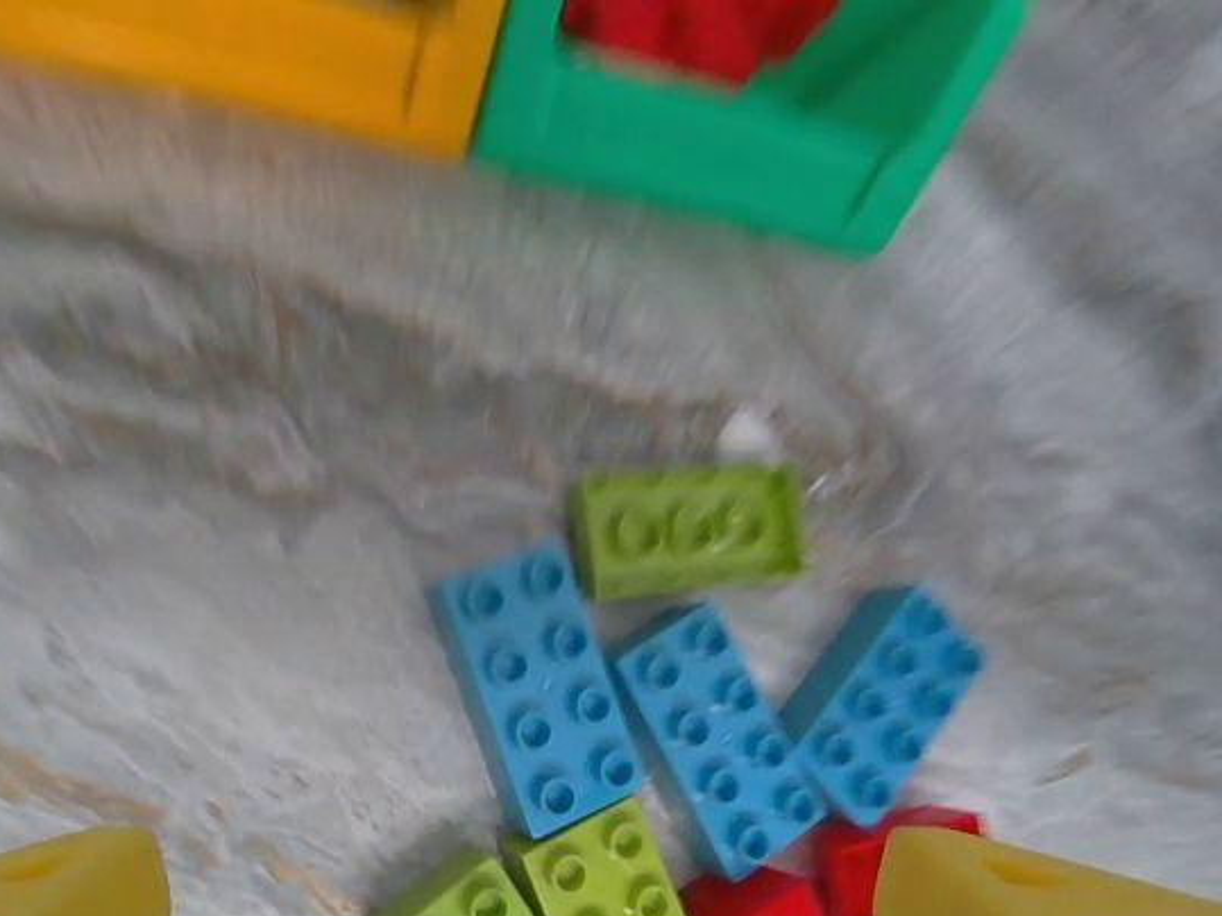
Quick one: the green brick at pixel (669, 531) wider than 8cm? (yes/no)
No

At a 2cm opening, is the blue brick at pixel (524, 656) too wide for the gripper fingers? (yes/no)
Yes

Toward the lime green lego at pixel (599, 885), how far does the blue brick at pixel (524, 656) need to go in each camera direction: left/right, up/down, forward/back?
Right by 1.8cm; down by 5.4cm; forward by 0.2cm

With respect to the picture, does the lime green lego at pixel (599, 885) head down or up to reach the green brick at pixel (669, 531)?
Up

